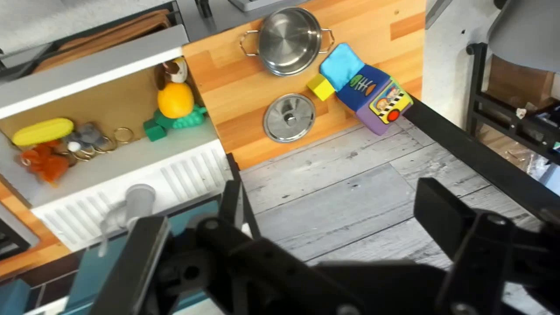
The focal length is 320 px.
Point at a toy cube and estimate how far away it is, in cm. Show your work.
Position in the image: (156, 132)
Opposite edges: (149, 120), (159, 138)
Size in pixels = sqrt((159 - 149)**2 + (138 - 120)**2) = 21 px
True size ~ 3.8 cm
Distance from the camera = focal length * true size / size in pixels = 320 * 3.8 / 21 = 57.9 cm
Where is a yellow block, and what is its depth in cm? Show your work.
Position in the image: (320, 85)
Opposite edges: (313, 78), (330, 95)
Size in pixels = sqrt((330 - 313)**2 + (95 - 78)**2) = 24 px
True size ~ 4.0 cm
Distance from the camera = focal length * true size / size in pixels = 320 * 4.0 / 24 = 53.3 cm
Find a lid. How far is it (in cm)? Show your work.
Position in the image: (290, 113)
Opposite edges: (264, 118), (314, 118)
Size in pixels = 314 - 264 = 50 px
True size ~ 9.1 cm
Distance from the camera = focal length * true size / size in pixels = 320 * 9.1 / 50 = 58.2 cm
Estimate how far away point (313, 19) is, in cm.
46.0
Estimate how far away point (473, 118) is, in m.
1.443
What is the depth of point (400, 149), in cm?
57.9
